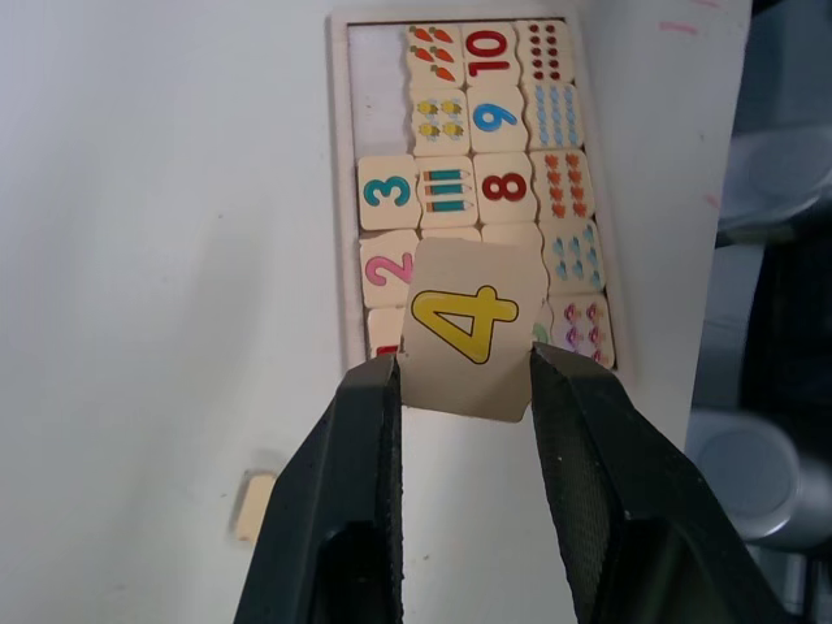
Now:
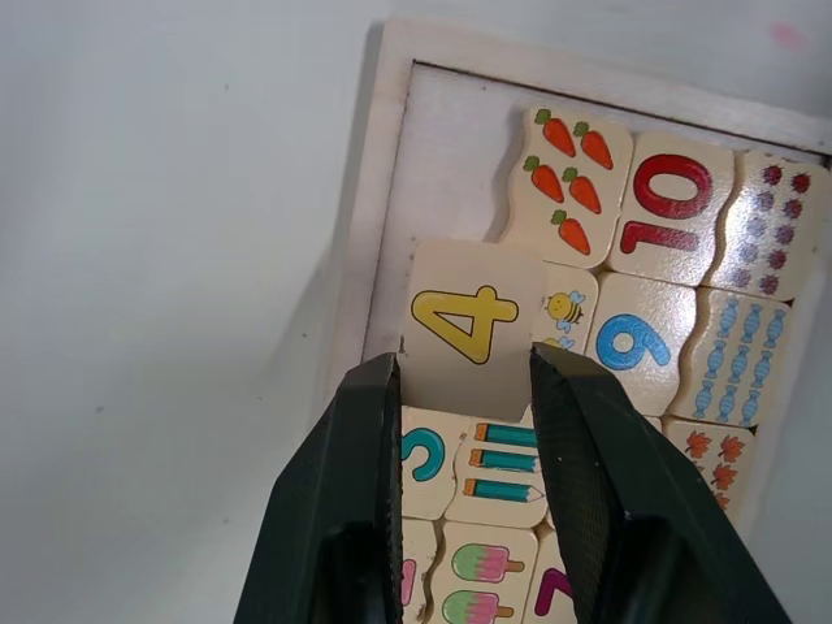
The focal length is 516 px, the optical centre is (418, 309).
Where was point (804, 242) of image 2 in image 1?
[564, 54]
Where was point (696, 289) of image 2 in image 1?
[517, 84]
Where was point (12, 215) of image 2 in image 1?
[176, 126]
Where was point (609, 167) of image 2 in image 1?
[451, 42]
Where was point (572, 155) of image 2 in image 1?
[432, 41]
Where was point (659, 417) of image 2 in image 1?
[524, 149]
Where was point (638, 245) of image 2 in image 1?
[479, 71]
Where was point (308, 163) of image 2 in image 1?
[311, 74]
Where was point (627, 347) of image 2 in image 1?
[491, 117]
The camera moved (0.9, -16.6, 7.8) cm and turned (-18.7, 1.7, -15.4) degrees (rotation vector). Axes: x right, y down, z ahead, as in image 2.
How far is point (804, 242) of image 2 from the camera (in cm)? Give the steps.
In image 1: (564, 54)
Lens distortion: small
Corrected for the turn = (564, 54) rotated by (18.7, -1.7, 15.4) degrees = (684, -135)
Disparity in y = -135 - 242 = -377 px
Pixels from centre = -135 - 309 = -444 px
Depth = (focal length * move down - pixels from centre * move ahead) / disparity = (516 * (-16.6) - (-444) * 7.8) / (-377) = (-8565.6 - (-3463.2)) / (-377) = -5102.4 / (-377) = 13.5 cm
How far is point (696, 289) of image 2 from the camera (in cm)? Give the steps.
In image 1: (517, 84)
Lens distortion: small
Corrected for the turn = (517, 84) rotated by (18.7, -1.7, 15.4) degrees = (615, -110)
Disparity in y = -110 - 289 = -399 px
Pixels from centre = -110 - 309 = -419 px
Depth = (focal length * move down - pixels from centre * move ahead) / disparity = (516 * (-16.6) - (-419) * 7.8) / (-399) = (-8565.6 - (-3268.2)) / (-399) = -5297.4 / (-399) = 13.3 cm
